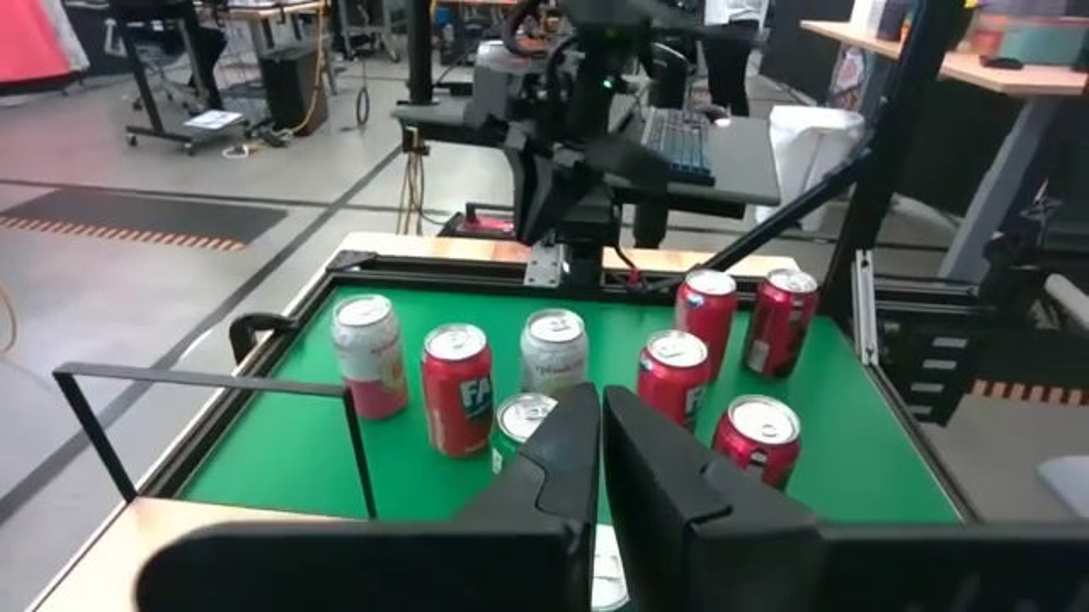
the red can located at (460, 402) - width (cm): 6.2
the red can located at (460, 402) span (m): 0.126
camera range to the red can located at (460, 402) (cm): 49.9
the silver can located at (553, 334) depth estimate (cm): 51.9
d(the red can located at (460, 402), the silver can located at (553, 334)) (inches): 4.2
